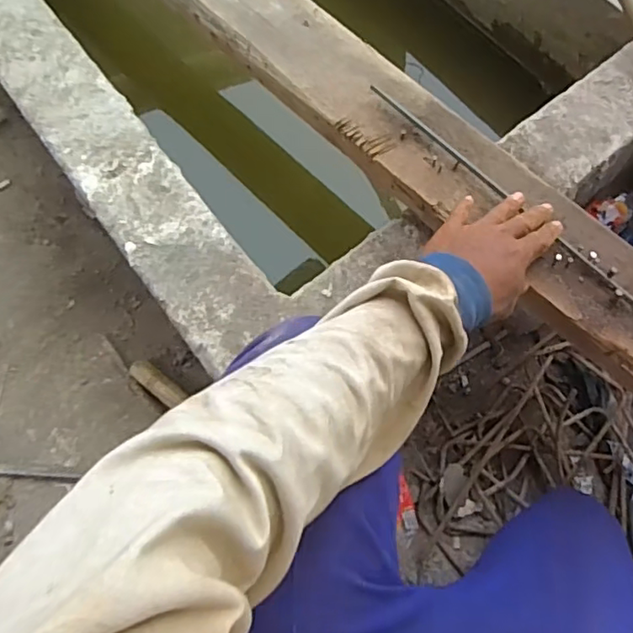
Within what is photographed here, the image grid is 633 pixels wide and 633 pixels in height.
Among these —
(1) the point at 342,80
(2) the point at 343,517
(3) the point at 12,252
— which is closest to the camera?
(2) the point at 343,517

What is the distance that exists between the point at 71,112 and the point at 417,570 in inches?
28.09

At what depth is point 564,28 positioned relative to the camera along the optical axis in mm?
787

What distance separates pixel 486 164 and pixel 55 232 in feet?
2.413

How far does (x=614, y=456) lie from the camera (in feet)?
2.595

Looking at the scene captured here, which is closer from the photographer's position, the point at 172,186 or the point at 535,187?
the point at 535,187

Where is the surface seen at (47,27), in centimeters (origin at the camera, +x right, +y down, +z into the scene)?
(-34.3, -37.8, 75.0)

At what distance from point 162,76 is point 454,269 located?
114.0 centimetres

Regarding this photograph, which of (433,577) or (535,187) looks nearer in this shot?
(535,187)

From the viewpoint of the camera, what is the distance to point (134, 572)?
0.233 m

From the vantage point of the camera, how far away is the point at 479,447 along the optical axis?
2.647ft

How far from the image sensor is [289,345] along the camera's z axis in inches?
14.54

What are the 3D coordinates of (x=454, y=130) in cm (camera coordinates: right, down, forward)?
(15.0, -20.3, 58.8)

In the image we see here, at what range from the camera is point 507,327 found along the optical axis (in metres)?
0.866

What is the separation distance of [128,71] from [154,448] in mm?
1245

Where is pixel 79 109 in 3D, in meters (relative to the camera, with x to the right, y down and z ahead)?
(-0.280, -0.254, 0.707)

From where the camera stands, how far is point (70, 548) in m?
0.264

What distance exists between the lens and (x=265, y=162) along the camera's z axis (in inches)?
57.24

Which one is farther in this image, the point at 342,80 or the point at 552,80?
the point at 552,80

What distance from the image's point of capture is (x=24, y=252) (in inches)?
38.98

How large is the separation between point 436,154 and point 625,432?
1.623 ft

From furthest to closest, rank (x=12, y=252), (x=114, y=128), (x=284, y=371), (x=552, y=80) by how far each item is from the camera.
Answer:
1. (x=12, y=252)
2. (x=552, y=80)
3. (x=114, y=128)
4. (x=284, y=371)

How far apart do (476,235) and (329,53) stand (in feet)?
1.019
